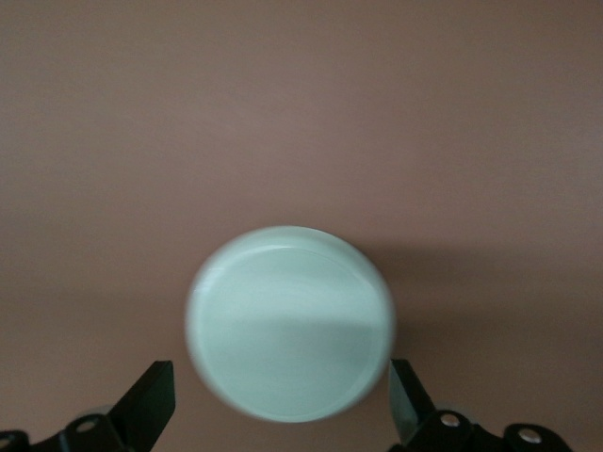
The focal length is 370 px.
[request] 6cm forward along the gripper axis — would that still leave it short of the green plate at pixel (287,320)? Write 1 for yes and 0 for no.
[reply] 1
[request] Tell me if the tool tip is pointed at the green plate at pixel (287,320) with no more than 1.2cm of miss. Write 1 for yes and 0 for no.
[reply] 0
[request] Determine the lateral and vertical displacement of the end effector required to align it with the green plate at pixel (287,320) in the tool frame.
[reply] 0.4cm to the left and 2.8cm down
